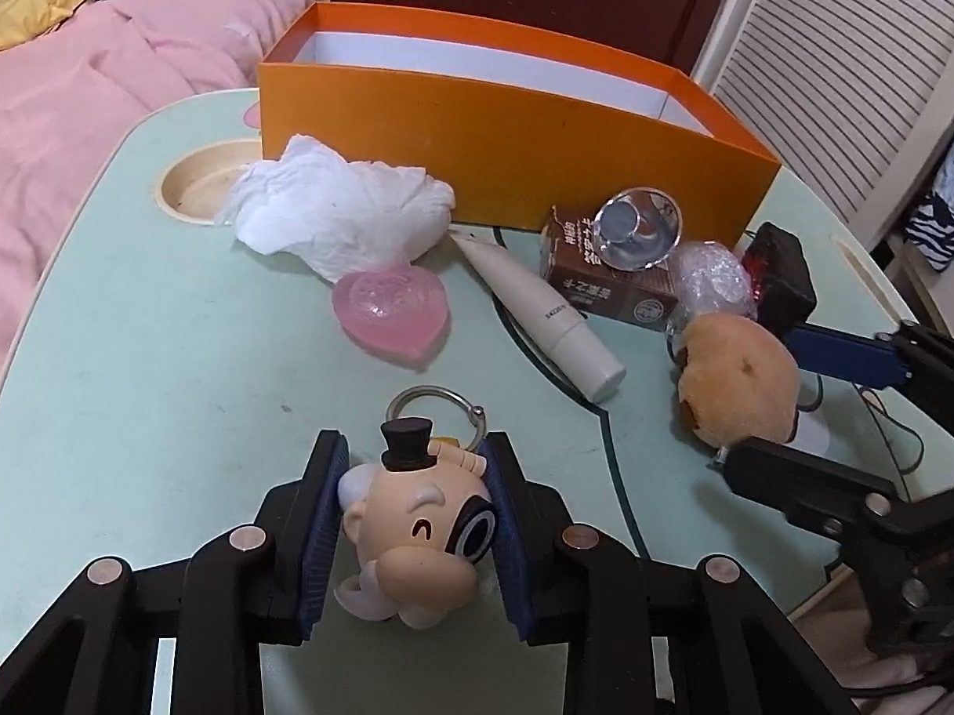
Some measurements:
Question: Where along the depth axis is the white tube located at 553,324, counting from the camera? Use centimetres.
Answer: 15.3 cm

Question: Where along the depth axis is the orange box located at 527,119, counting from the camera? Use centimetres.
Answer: 16.7 cm

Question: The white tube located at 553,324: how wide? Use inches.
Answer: 0.7 in

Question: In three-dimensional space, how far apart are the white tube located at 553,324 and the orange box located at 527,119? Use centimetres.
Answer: 7.9 cm

